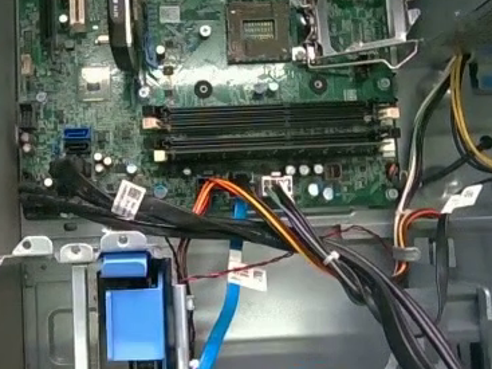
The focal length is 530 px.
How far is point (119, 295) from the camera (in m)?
0.198
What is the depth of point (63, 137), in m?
0.338
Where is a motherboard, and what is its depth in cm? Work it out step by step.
Position in the image: (209, 31)
Edge pixels: (19, 40), (404, 40)
Size in the image = 404 - 19 = 385 px
True size ≈ 24.3 cm
Distance from the camera = focal length * true size / size in the image = 530 * 24.3 / 385 = 33.5 cm
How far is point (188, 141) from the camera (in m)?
0.333
